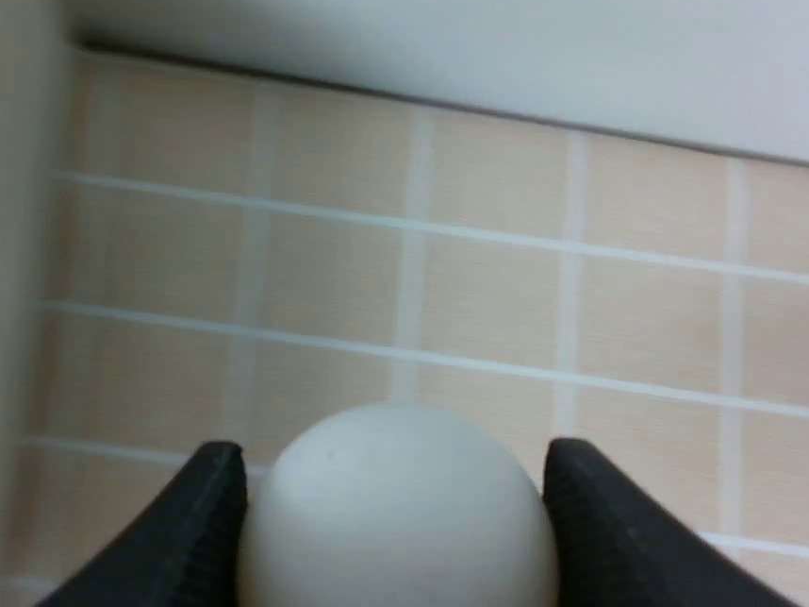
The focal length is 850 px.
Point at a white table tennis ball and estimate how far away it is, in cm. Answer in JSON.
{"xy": [398, 520], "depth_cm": 9.0}
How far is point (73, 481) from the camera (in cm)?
23.6
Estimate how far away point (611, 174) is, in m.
0.26
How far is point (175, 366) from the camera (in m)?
0.24
